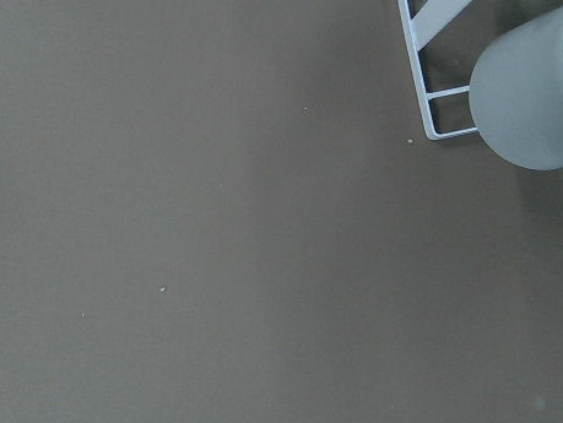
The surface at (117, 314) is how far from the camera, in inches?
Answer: 14.2 inches
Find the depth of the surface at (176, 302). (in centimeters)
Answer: 36.2 centimeters
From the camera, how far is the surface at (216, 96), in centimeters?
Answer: 36.5 centimeters
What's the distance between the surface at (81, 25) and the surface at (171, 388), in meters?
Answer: 0.237 meters
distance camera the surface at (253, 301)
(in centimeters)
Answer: 36.4 centimeters
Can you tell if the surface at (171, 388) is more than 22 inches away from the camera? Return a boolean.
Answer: false
